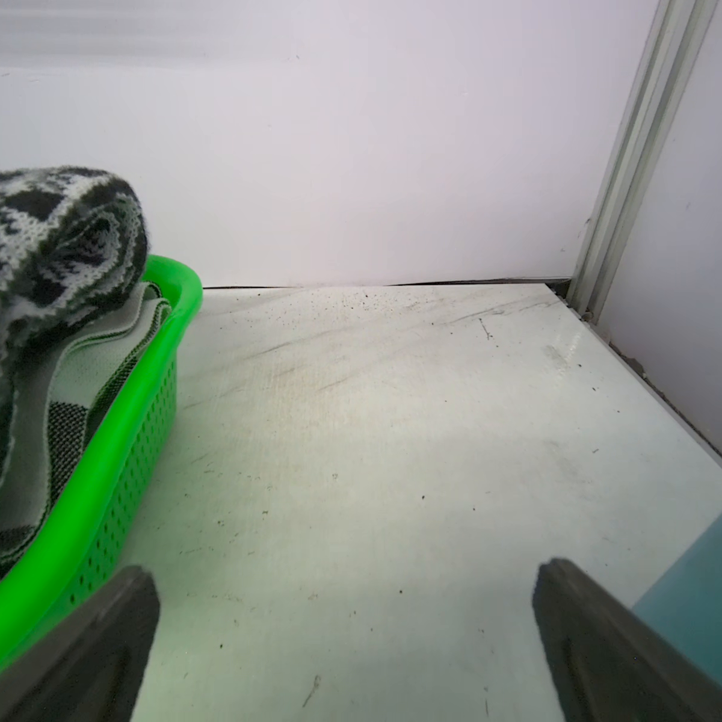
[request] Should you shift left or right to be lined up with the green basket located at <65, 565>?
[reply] Going by the photo, left.
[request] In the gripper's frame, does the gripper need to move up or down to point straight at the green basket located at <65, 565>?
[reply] Shift down.
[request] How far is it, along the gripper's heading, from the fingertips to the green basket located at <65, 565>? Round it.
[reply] It's 2cm.
